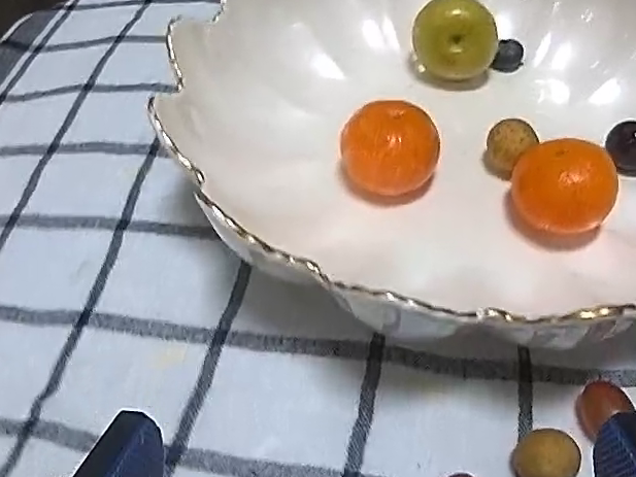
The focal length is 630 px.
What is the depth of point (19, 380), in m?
0.223
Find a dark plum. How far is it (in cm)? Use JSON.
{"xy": [631, 147], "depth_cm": 29.5}
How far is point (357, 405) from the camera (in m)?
0.229
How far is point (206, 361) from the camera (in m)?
0.239
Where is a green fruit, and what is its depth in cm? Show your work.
Pixel: (454, 39)
Opposite edges: (410, 41), (498, 41)
Apparent span = 498 − 410 = 88 px
Actual span ≈ 4.8 cm
Distance = focal length × actual span ÷ apparent span = 630 × 4.8 ÷ 88 = 34.4 cm
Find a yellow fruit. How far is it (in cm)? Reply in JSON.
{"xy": [546, 458], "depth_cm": 19.9}
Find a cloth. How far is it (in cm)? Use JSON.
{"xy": [26, 292], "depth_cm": 25.1}
